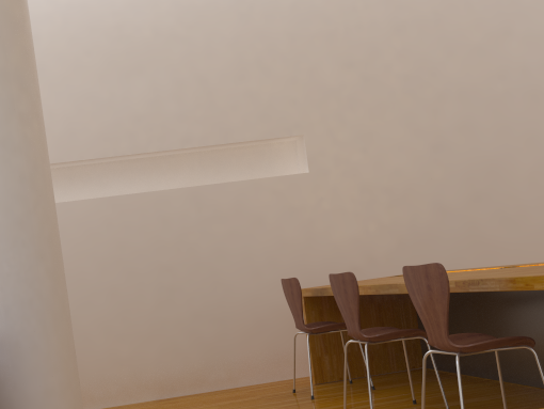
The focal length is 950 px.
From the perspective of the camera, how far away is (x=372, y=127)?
6.71 metres

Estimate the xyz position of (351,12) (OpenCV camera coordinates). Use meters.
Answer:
(0.54, -1.32, 6.76)

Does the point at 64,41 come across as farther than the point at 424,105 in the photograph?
No

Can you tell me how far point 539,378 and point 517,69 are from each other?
298 centimetres

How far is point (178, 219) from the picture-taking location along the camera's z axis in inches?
249

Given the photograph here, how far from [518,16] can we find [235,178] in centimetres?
234

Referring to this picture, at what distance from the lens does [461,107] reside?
271 inches

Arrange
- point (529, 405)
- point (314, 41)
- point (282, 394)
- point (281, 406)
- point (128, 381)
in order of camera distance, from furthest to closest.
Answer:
point (314, 41), point (128, 381), point (282, 394), point (281, 406), point (529, 405)

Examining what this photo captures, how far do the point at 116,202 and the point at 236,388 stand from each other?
4.84 feet

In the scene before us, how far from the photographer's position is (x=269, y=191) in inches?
256

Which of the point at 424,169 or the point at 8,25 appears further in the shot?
the point at 424,169

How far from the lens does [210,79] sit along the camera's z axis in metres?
6.48

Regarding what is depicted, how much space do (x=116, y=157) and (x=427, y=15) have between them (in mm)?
2409

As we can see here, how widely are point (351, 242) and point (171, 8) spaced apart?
6.59 feet

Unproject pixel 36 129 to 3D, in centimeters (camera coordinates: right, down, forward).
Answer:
(-110, -35, 439)

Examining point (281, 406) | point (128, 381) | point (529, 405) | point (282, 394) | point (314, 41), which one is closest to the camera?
point (529, 405)

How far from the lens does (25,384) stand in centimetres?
417

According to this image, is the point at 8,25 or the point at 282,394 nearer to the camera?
the point at 8,25

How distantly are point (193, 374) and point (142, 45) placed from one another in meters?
2.23

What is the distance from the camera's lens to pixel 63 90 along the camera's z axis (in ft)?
20.5

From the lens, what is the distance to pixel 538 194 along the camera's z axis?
6.94m

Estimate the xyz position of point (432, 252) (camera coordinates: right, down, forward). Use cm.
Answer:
(112, 34, 672)

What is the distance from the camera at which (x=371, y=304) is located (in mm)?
6036
